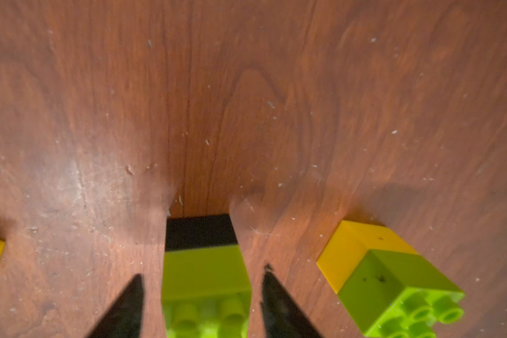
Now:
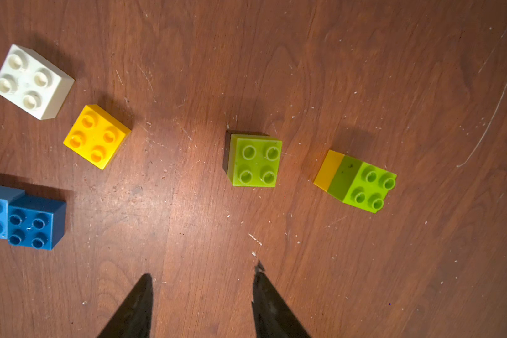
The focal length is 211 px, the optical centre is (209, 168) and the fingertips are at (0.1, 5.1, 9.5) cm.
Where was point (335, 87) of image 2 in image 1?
[358, 128]
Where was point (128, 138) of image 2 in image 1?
[3, 251]
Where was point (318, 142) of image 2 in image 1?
[324, 212]
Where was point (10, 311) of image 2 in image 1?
out of view
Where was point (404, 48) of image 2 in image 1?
[505, 36]
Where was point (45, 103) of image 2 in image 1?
out of view
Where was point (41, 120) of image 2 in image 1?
out of view
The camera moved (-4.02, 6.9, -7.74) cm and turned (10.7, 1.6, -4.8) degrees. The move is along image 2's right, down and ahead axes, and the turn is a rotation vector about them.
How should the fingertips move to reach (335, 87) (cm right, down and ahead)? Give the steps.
In image 1: (358, 128)
Lens distortion: small
Corrected for the turn = (358, 128) rotated by (-10.7, -1.6, 4.8) degrees = (349, 180)
Shift in y = 180 − 87 = 93 px
Pixels from centre = 180 − 168 = 12 px
Depth = (focal length × move down − pixels from centre × move ahead) ÷ shift = (211 × 6.9 − 12 × (-7.74)) ÷ 93 = (1455.9 − (-92.88)) ÷ 93 = 1548.78 ÷ 93 = 16.7 cm
Right of the camera ≈ 10.0 cm
Down from the camera ≈ -6.0 cm
Offset = (right, down, depth) − fingertips = (10.0, -6.0, 16.7) − (0.1, 5.1, 9.5) = (9.9, -11.1, 7.2) cm
Between the fingers? no
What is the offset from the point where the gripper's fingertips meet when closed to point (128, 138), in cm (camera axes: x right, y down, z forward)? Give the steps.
In image 1: (3, 251)
Lens distortion: small
Corrected for the turn = (3, 251) rotated by (-10.7, -1.6, 4.8) degrees = (-38, 283)
Shift in x = -38 − 128 = -166 px
Pixels from centre = -38 − 209 = -247 px
Depth = (focal length × move right − pixels from centre × move ahead) ÷ shift = (211 × (-4.02) − (-247) × (-7.74)) ÷ (-166) = (-848.22 − 1911.78) ÷ (-166) = -2760 ÷ (-166) = 16.6 cm
Right of the camera ≈ -6.4 cm
Down from the camera ≈ -2.2 cm
Offset = (right, down, depth) − fingertips = (-6.4, -2.2, 16.6) − (0.1, 5.1, 9.5) = (-6.5, -7.3, 7.1) cm
Between the fingers? no
